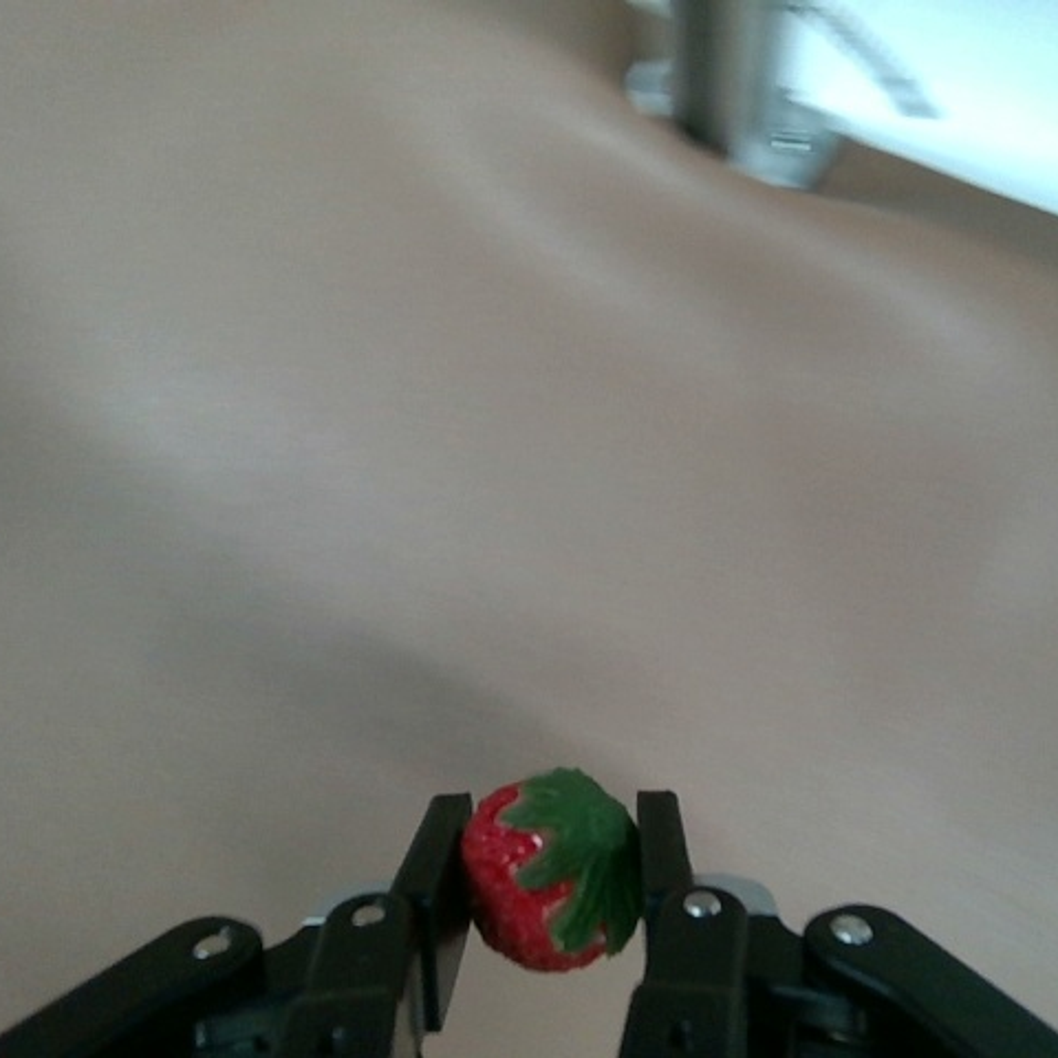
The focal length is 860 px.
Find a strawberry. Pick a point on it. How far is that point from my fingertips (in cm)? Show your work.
Where the fingertips would meet: pixel (555, 843), depth ~ 16.4 cm
Strawberry: pixel (549, 847), depth ~ 13.9 cm
Ahead = object depth - fingertip depth = 13.9 - 16.4 = -2.5 cm
Right of the fingertips ~ 0.1 cm
Down from the fingertips ~ -0.8 cm
Straight-line distance = sqrt(ahead**2 + right**2 + down**2) = sqrt((-2.5)**2 + 0.1**2 + (-0.8)**2) = 2.6 cm
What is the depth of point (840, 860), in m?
0.260
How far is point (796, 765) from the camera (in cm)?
26.8
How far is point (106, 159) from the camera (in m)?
0.357
